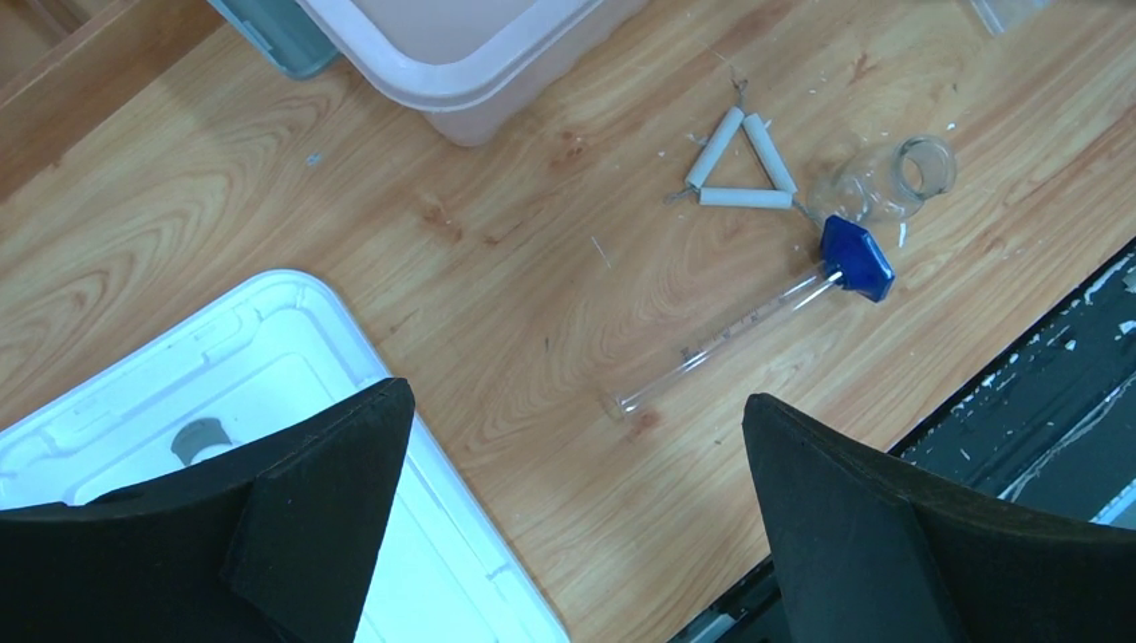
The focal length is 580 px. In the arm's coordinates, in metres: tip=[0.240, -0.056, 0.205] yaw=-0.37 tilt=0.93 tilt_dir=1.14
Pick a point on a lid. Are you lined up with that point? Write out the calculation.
Lid: pixel (269, 355)
Going straight down, the gripper lands at: (552, 375)
Error right in the picture ≈ -0.159 m
Error up in the picture ≈ 0.008 m
Picture right, in the arm's axes = (cos(yaw), sin(yaw)) = (cos(-0.37), sin(-0.37)) = (0.932, -0.362)
Picture up, in the arm's axes = (-sin(yaw), cos(yaw)) = (0.362, 0.932)
Move = error right · picture right + error up · picture up = -0.159 · (0.932, -0.362) + 0.008 · (0.362, 0.932) = (-0.145, 0.065) m
Goal = tip + move = (0.240, -0.056) + (-0.145, 0.065) = (0.095, 0.009) m
Distance to move = √((-0.145)² + 0.065²) = 0.159 m
Lined up (within 0.02 m)? 0.159 ≥ 0.02, so no
